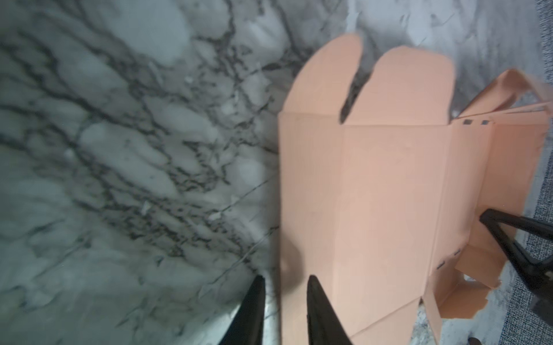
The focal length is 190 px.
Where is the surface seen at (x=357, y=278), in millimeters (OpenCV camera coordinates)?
(50, 64, 129)

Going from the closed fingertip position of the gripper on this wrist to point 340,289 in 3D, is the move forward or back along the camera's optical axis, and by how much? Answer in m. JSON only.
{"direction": "forward", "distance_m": 0.029}

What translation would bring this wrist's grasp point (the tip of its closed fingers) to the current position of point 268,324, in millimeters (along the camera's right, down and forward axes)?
(-8, 24, 8)

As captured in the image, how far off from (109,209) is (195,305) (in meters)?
0.049

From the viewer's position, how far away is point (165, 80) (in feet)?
0.220

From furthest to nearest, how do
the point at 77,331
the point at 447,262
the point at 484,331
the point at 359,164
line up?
the point at 484,331 > the point at 447,262 > the point at 359,164 > the point at 77,331

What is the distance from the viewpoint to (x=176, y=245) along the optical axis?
0.247ft

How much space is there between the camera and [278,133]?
0.300 feet

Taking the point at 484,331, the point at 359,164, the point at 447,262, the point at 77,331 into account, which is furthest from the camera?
the point at 484,331

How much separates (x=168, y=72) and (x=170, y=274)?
7.1 centimetres

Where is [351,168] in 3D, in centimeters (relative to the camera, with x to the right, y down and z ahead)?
(3.9, -0.4, 10.9)

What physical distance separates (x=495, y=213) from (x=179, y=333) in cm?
30.5

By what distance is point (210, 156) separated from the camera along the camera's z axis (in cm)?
7.8

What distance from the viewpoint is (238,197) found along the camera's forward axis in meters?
0.086

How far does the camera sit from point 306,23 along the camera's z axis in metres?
0.092

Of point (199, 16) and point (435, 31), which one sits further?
point (435, 31)

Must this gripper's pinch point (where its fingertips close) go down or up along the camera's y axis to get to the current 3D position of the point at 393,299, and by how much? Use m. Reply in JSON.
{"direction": "down", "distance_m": 0.044}

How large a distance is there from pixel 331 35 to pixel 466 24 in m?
0.171

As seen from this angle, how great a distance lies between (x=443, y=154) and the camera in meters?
0.158

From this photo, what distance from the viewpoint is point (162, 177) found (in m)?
0.070

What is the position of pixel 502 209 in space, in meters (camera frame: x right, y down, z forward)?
(0.239, 0.034, 0.210)

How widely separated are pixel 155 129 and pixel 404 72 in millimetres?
141

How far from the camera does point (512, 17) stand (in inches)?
9.20

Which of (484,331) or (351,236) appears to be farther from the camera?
(484,331)

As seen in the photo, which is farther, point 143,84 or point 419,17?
point 419,17

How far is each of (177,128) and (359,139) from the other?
0.089 meters

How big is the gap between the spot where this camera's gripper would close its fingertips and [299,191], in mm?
44
